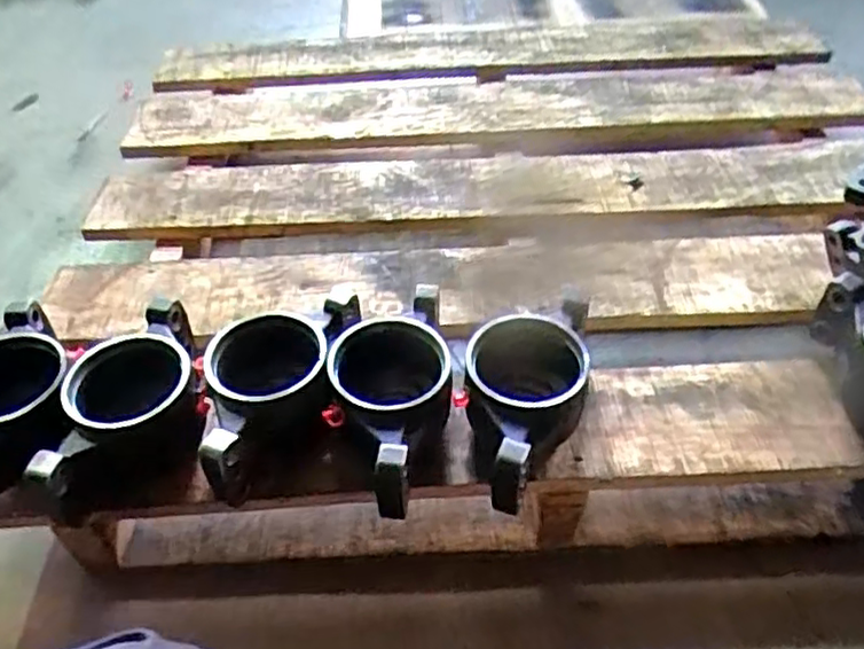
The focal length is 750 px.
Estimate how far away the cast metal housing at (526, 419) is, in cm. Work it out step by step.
Endpoints: (507, 314), (515, 515)
Actual span: about 19.5 cm
Apparent span = sqrt((515 - 507)^2 + (515 - 314)^2) = 201 px
Depth = focal length * actual span / apparent span = 750 * 19.5 / 201 = 72.8 cm
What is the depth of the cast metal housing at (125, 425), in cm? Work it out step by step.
Endpoints: (23, 478), (196, 357)
Actual span: about 20.3 cm
Apparent span = sqrt((196 - 23)^2 + (478 - 357)^2) = 211 px
Depth = focal length * actual span / apparent span = 750 * 20.3 / 211 = 72.2 cm
